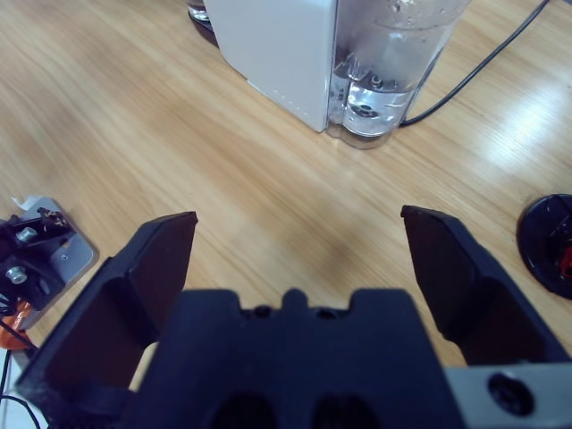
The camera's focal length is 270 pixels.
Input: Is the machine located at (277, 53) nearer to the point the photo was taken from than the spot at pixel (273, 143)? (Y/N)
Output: Y
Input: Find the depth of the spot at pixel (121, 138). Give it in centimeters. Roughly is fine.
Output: 33 centimeters
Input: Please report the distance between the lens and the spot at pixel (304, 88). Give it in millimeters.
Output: 268 millimeters
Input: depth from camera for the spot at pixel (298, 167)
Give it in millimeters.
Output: 307 millimeters
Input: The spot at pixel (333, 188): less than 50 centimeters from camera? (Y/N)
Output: Y
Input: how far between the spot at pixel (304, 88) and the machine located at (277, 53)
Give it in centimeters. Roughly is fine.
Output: 4 centimeters
